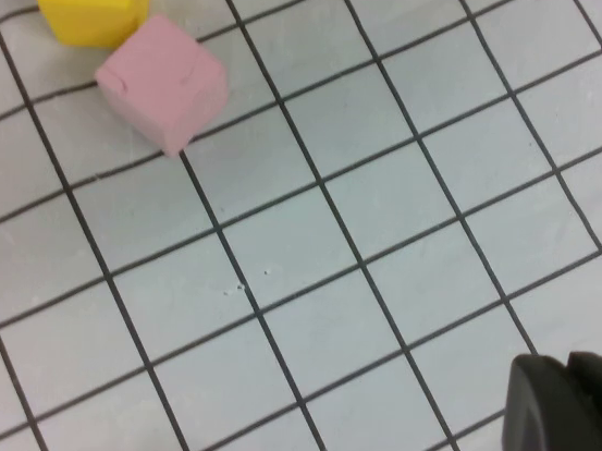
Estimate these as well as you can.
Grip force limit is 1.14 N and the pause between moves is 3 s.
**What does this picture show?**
A pink block and part of a yellow one sit on a white surface with a dark grid, with part of a black object at the lower right.

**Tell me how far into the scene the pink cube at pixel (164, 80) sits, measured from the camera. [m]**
0.250

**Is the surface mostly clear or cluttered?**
The surface is mostly clear.

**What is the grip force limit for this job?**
The grip force limit is 1.14 N.

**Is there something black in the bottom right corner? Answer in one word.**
Yes

